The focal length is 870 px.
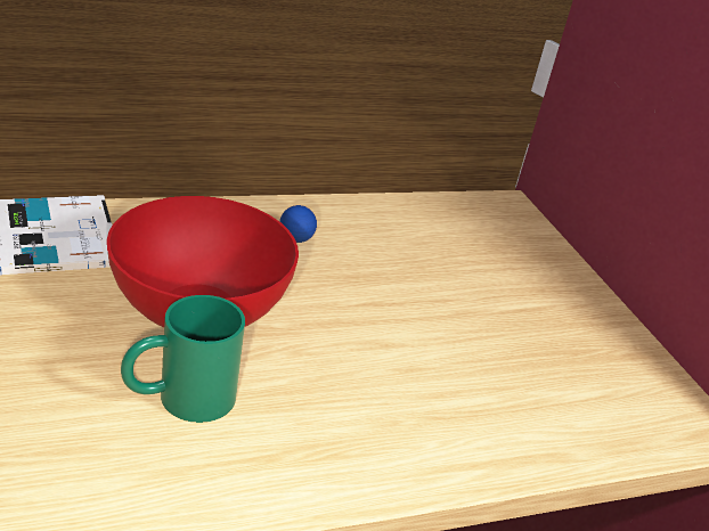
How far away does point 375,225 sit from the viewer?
1066 mm

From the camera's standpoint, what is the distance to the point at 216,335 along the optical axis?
2.524 feet

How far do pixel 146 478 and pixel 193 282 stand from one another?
0.859 ft

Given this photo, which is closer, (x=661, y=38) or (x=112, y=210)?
(x=661, y=38)

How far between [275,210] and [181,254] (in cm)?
17.9

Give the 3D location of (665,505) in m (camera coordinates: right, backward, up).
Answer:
(0.342, -0.961, -0.264)

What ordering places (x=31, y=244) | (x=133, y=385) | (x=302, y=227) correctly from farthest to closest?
(x=302, y=227), (x=31, y=244), (x=133, y=385)

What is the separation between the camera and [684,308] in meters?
0.918

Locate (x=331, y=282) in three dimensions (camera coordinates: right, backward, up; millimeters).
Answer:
(-25, -950, -18)

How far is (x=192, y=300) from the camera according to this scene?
0.744 m

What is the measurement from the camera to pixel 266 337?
853 mm

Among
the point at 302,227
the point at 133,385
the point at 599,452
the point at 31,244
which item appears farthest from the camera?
the point at 302,227

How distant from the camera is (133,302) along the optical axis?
2.586ft

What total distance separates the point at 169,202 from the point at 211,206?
44mm

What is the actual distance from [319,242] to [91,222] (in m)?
0.254

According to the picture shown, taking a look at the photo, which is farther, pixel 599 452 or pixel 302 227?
pixel 302 227

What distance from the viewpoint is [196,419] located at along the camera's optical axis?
74.2cm

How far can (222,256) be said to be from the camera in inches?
36.02

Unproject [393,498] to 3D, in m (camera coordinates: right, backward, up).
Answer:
(0.032, -0.709, -0.189)

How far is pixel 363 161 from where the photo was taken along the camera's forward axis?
272.4 centimetres

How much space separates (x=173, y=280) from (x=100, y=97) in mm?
2073

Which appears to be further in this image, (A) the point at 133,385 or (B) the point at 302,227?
(B) the point at 302,227

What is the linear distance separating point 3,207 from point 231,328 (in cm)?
35.5
